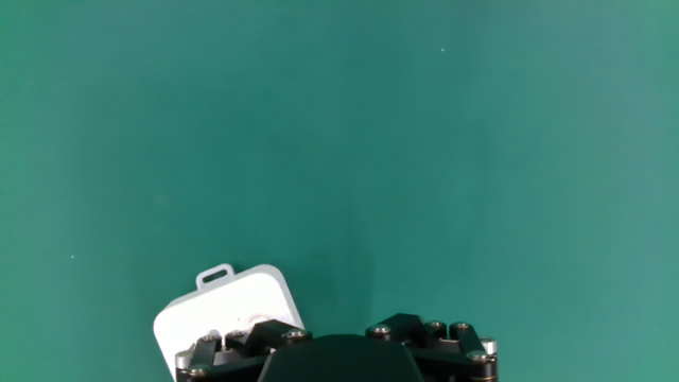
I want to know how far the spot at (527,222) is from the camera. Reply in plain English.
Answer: Roughly 296 millimetres.
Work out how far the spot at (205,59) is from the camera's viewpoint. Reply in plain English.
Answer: The depth is 285 millimetres.
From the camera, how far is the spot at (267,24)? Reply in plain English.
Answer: I'd say 286 millimetres.
